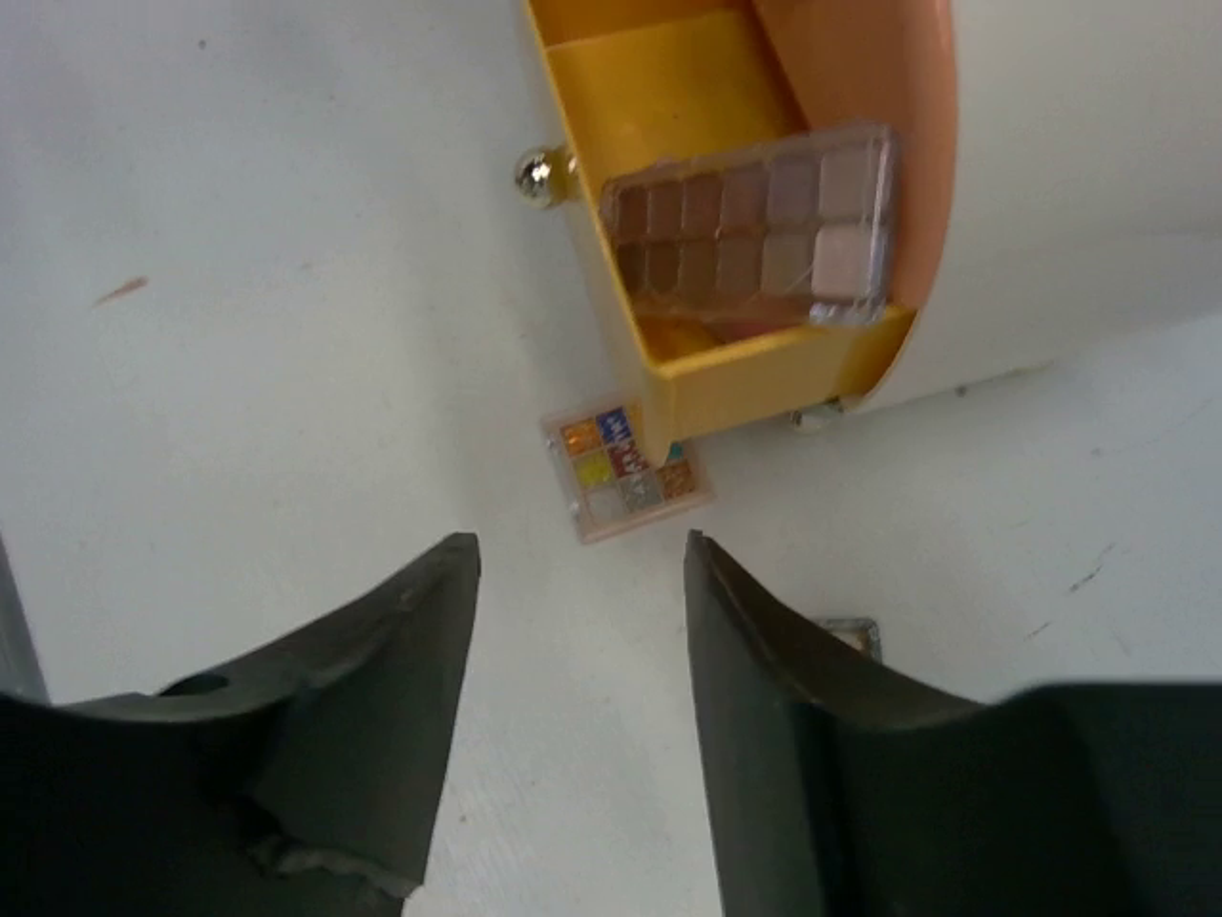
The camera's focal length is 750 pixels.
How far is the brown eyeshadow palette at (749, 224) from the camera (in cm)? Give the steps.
Actual size ≈ 5.2 cm
Edges: (746, 150), (755, 320)
Size in the image = √((755 − 746)² + (320 − 150)²) = 170 px
Distance = focal length × actual size / size in the image = 750 × 5.2 / 170 = 22.9 cm
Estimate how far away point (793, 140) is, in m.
0.215
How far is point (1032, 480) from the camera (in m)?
0.379
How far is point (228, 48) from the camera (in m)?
0.492
